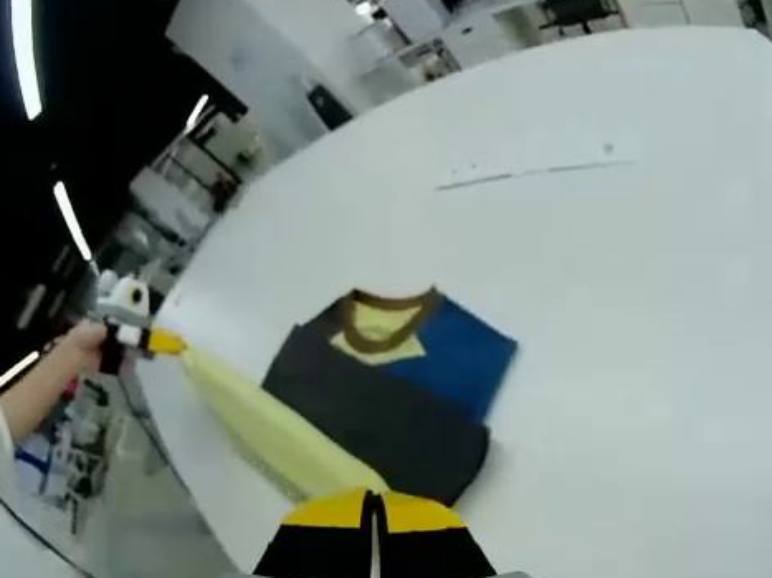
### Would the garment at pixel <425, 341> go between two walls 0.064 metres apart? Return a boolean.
false

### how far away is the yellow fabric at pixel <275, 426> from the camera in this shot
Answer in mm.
310 millimetres

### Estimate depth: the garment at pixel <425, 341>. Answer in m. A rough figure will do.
0.33 metres

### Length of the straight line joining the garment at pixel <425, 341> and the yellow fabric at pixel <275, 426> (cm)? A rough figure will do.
16 centimetres

